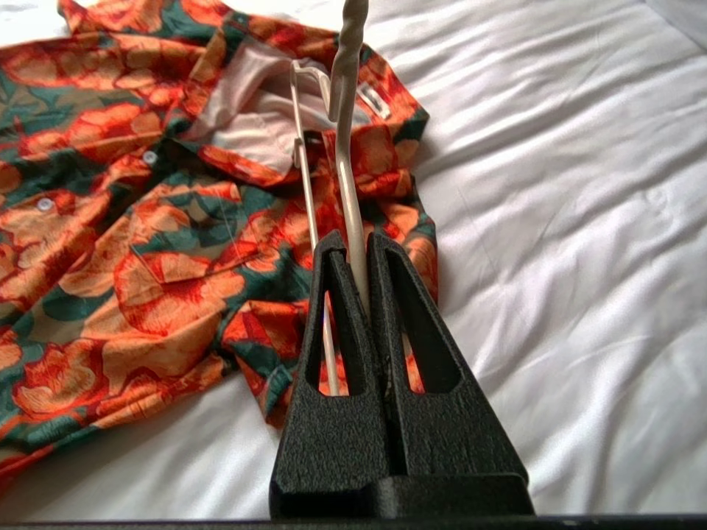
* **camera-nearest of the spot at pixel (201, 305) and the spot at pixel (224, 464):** The spot at pixel (224, 464).
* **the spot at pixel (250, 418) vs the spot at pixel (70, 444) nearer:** The spot at pixel (70, 444).
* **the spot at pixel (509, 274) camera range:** 44 centimeters.
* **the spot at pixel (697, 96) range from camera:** 61 centimeters.
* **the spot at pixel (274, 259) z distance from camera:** 41 centimeters.
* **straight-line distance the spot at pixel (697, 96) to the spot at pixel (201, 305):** 64 centimeters.
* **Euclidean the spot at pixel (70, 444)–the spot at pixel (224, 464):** 10 centimeters.
